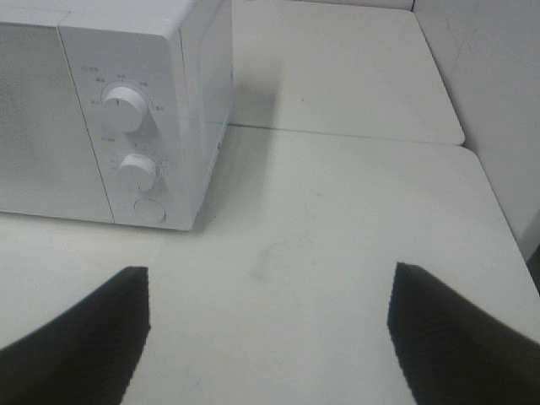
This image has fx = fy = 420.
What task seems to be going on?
Unclear, perhaps reaching toward the dials

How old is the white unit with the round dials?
The photo doesn't show how old it is.

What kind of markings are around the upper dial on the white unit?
Small printed labels

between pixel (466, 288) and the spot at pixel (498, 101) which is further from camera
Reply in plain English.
The spot at pixel (498, 101), it's more distant.

